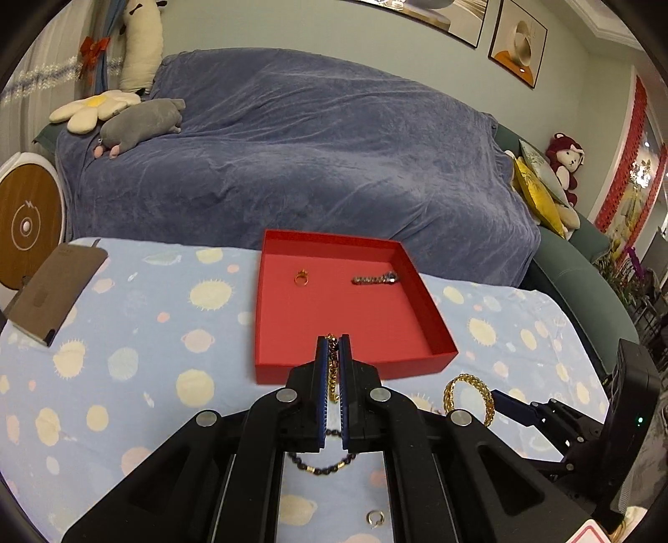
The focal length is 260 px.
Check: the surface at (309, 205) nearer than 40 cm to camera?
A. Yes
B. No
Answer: B.
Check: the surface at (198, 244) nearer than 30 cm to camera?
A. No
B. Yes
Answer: A.
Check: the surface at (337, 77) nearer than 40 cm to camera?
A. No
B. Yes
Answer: A.
